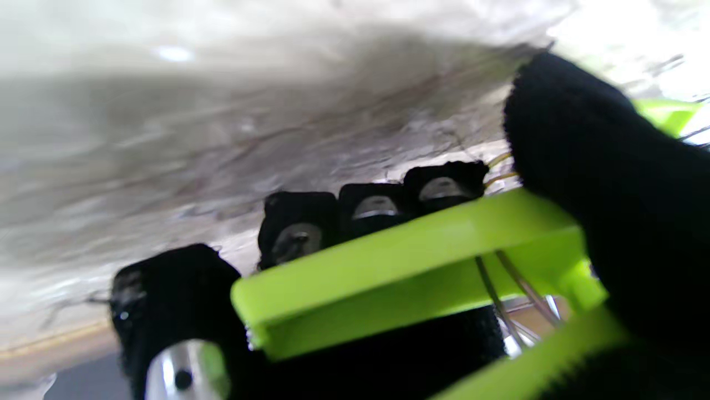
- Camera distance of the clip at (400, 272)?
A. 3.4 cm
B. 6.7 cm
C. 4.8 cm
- B
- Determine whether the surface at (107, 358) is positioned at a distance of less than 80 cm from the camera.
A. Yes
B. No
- A
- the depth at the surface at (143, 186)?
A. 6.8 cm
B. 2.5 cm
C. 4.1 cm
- A
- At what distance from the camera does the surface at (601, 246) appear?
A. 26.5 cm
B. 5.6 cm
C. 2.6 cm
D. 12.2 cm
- B
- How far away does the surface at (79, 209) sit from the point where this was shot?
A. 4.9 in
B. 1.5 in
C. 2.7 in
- C
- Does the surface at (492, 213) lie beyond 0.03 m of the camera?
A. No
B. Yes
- B
